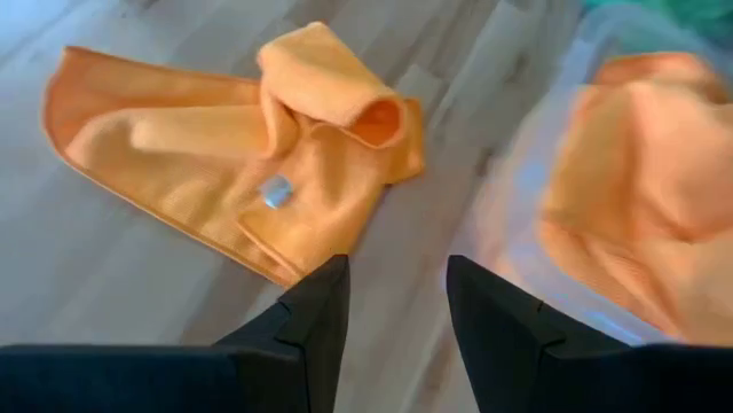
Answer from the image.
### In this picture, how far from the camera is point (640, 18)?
The picture puts point (640, 18) at a depth of 21.6 centimeters.

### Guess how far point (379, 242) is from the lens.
The range from the camera to point (379, 242) is 30.1 centimeters.

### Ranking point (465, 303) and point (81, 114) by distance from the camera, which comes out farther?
Comparing point (81, 114) and point (465, 303), the more distant object is point (81, 114).

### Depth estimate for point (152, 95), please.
The range from the camera to point (152, 95) is 28.3 centimeters.

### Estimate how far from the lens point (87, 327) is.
Point (87, 327) lies at roughly 24.6 centimeters from the camera.

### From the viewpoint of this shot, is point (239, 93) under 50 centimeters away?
yes

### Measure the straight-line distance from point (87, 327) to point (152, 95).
The real-world distance between point (87, 327) and point (152, 95) is approximately 17.2 centimeters.

